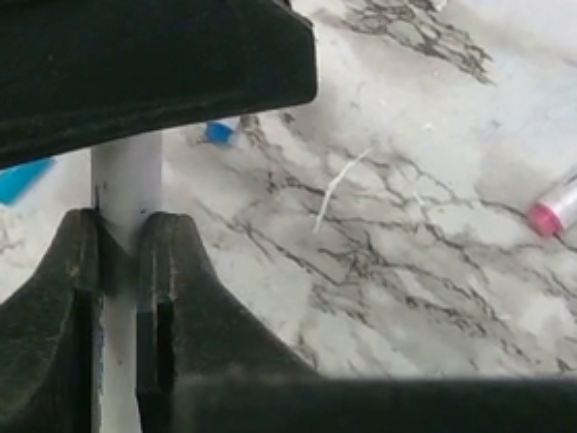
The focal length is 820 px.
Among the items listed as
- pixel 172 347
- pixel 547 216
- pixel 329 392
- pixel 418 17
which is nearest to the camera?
pixel 329 392

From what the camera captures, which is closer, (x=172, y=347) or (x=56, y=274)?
(x=172, y=347)

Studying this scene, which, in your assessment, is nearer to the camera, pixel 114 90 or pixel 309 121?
pixel 114 90

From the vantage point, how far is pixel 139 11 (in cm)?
11.6

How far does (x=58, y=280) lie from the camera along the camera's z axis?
4.09 inches

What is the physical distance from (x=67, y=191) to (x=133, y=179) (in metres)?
0.22

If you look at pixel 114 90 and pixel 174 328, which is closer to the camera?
pixel 174 328

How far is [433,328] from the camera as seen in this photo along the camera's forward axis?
316 mm

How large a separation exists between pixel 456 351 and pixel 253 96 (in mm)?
209

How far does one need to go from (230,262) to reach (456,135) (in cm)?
10.1

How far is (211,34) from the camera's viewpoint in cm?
12.1

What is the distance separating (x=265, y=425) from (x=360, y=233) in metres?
0.29

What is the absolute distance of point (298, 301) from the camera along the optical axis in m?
0.33

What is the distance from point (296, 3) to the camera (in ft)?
1.12

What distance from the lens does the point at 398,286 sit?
32.0 cm

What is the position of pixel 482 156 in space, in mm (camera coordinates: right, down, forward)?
(72, -23, 320)

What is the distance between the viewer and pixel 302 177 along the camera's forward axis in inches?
13.04

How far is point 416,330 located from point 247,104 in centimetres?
20.6

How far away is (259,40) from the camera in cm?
12.3

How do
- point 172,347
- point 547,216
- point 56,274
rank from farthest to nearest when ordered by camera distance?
point 547,216 > point 56,274 > point 172,347

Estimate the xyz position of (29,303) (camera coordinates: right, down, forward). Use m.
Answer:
(-0.031, 0.011, 0.097)

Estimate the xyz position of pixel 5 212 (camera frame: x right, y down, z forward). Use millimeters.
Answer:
(-127, -1, 353)
